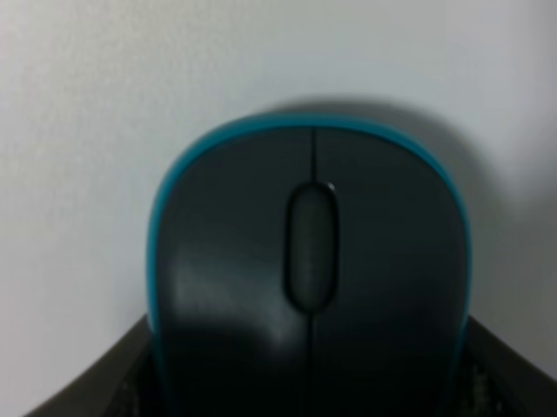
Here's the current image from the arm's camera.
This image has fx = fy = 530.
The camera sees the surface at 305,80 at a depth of 11 cm.
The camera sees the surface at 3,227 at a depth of 12 cm.
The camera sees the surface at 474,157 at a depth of 12 cm.
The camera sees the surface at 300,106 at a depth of 11 cm.
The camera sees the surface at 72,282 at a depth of 13 cm.
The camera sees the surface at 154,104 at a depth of 11 cm.
